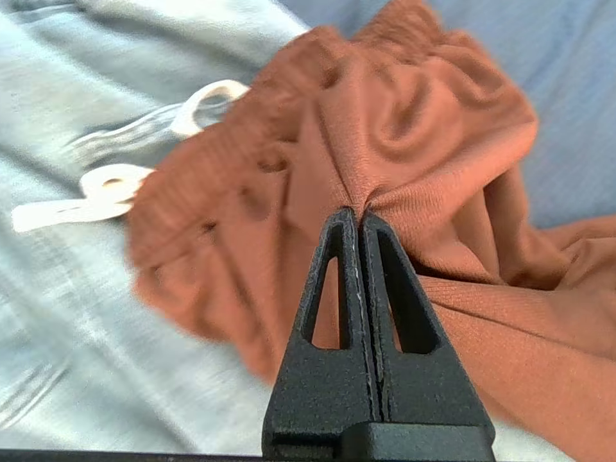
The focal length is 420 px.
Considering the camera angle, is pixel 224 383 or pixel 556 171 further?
pixel 556 171

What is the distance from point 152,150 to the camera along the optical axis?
0.225 meters

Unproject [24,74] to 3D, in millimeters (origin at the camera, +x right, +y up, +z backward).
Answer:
(-133, 73, -199)

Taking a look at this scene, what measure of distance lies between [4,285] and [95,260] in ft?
0.137

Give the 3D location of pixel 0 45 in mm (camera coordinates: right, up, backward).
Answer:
(-140, 85, -194)

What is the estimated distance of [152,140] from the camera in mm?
223

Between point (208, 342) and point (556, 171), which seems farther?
point (556, 171)

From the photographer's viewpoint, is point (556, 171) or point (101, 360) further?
point (556, 171)

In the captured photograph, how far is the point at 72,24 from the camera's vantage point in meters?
0.213

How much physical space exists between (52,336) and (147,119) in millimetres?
121

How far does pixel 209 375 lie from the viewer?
0.751 ft

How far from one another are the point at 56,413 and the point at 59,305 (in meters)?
0.055

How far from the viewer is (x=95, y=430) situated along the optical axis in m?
0.217

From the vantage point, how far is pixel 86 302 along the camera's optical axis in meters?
0.217

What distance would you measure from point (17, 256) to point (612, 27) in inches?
18.07

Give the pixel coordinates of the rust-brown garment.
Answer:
(453, 147)

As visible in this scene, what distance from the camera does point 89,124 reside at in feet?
0.699

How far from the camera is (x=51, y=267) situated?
0.701 feet
